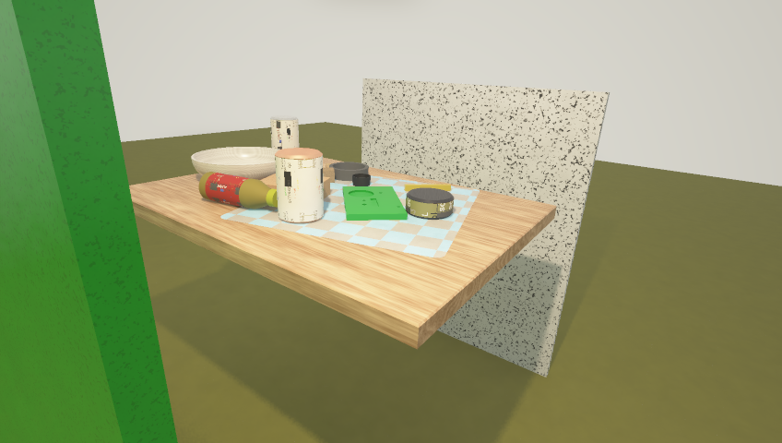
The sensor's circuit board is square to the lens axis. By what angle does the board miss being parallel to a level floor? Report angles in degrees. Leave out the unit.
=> 70
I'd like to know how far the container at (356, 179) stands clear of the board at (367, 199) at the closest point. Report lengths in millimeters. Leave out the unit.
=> 35
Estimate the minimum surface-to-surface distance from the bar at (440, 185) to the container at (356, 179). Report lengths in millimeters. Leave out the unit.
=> 77
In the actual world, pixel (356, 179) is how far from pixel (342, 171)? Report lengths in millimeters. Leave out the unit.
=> 57
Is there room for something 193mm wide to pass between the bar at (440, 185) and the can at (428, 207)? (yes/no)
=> no
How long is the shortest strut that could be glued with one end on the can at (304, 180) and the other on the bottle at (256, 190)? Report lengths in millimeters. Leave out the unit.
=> 7
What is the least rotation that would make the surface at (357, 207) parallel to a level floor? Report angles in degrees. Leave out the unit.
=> 0
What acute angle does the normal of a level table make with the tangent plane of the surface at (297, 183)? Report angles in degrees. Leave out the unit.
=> 0
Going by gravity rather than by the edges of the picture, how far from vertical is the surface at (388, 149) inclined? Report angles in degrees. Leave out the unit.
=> 0
